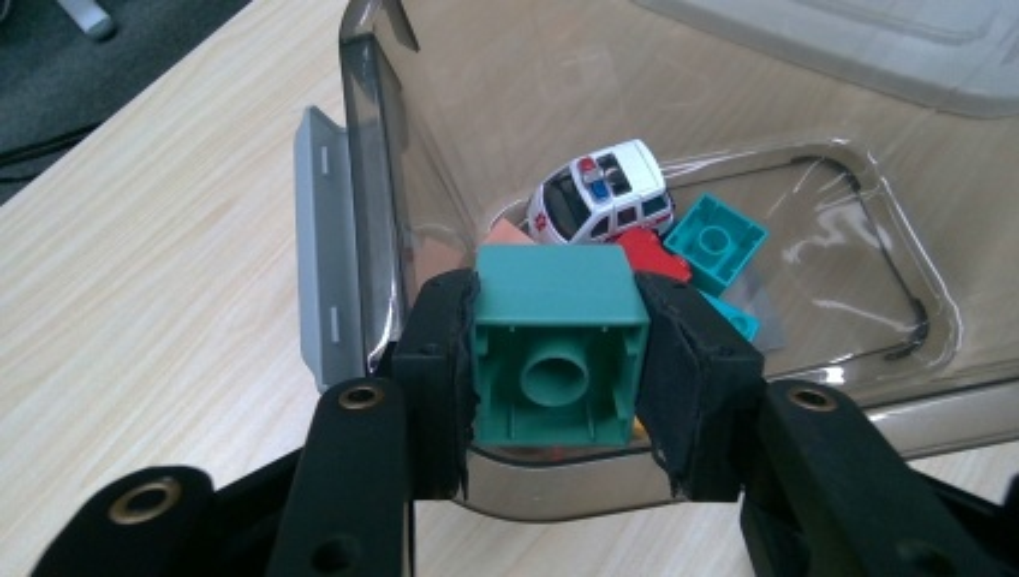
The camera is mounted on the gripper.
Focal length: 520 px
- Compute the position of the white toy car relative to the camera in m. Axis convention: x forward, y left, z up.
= 0.215, -0.039, 0.037
